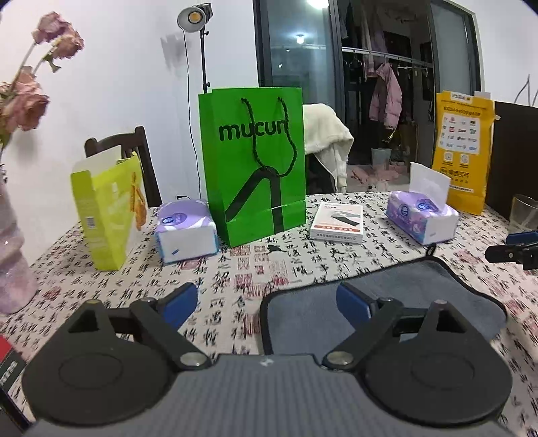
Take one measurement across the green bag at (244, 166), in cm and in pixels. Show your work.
Actual size ≈ 18.2 cm
Endpoints: (204, 169), (304, 163)
Size in pixels = √((304 − 204)² + (169 − 163)²) = 100 px
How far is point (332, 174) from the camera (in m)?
1.330
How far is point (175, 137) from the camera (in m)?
1.474
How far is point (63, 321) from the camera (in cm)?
25.7
